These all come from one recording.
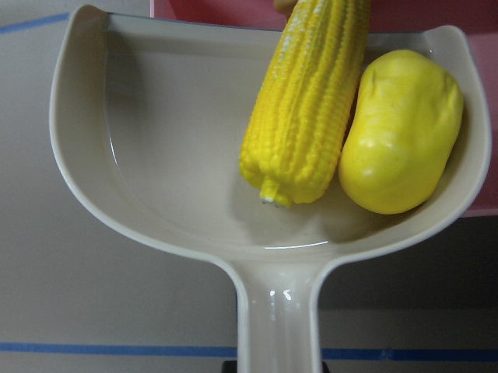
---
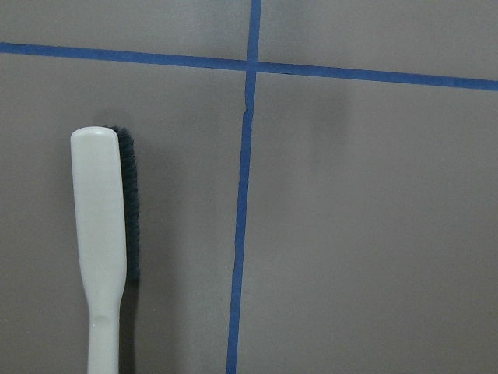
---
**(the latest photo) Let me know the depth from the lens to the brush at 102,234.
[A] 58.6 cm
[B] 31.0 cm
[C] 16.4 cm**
[B] 31.0 cm

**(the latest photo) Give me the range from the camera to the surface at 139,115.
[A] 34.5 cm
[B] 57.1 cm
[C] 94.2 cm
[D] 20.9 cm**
[A] 34.5 cm

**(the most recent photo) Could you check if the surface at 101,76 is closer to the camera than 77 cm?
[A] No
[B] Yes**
[B] Yes

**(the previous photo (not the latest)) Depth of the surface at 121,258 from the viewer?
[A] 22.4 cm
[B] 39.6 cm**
[B] 39.6 cm

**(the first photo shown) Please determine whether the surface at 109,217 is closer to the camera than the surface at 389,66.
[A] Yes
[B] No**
[A] Yes

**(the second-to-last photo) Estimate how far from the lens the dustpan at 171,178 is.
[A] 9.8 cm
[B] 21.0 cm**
[B] 21.0 cm

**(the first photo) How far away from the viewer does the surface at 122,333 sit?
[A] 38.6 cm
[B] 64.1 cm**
[A] 38.6 cm

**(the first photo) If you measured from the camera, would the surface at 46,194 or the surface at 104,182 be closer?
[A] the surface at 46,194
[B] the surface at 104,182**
[B] the surface at 104,182

